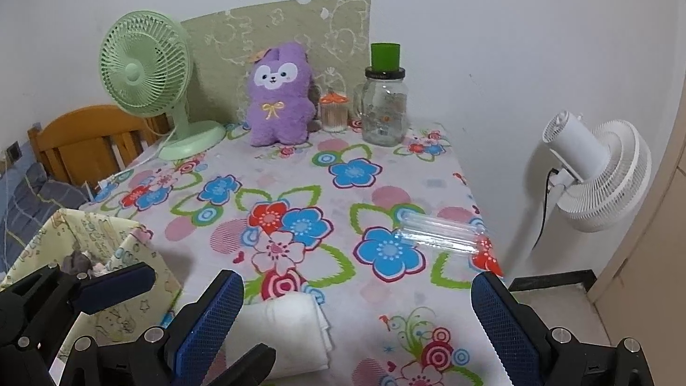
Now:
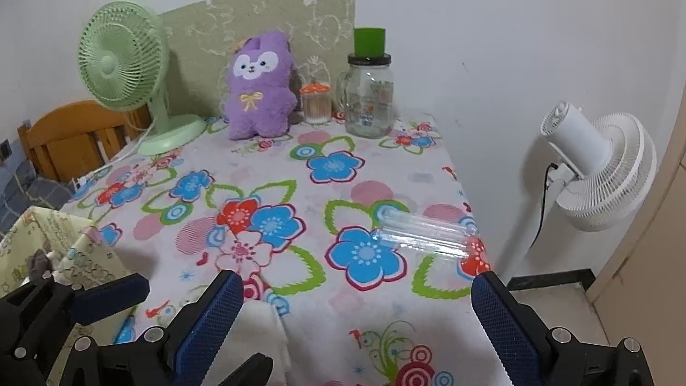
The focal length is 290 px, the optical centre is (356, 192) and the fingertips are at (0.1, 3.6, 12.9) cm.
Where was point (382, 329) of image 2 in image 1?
[407, 314]
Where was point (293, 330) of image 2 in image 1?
[330, 317]
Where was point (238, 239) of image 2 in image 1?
[272, 239]
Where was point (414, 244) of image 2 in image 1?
[431, 241]
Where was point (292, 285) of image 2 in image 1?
[325, 279]
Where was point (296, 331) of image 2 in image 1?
[333, 318]
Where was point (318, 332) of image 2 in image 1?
[352, 318]
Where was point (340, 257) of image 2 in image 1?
[366, 253]
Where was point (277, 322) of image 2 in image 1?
[317, 310]
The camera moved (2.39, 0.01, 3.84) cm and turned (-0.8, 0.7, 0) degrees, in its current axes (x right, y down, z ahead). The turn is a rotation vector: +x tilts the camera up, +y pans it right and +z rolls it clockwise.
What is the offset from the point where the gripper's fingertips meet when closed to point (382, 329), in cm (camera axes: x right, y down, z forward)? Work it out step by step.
In image 1: (407, 314)
Lens distortion: too large to triangulate
Depth by eye ≈ 21.5 cm
Right of the camera ≈ 2.1 cm
Down from the camera ≈ 11.0 cm
From the fingertips = (right, down, depth) − fingertips = (2.1, 11.0, 21.5) − (0.1, 3.6, 12.9) = (2.0, 7.4, 8.6) cm
If I closed now, would that point be between the fingertips? no
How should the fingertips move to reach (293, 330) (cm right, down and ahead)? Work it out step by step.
In image 1: (330, 317)
Lens distortion: too large to triangulate
Depth by eye ≈ 21.2 cm
Right of the camera ≈ -5.1 cm
Down from the camera ≈ 11.2 cm
From the fingertips = (right, down, depth) − fingertips = (-5.1, 11.2, 21.2) − (0.1, 3.6, 12.9) = (-5.2, 7.6, 8.3) cm
If I closed now, would that point be between the fingertips? no
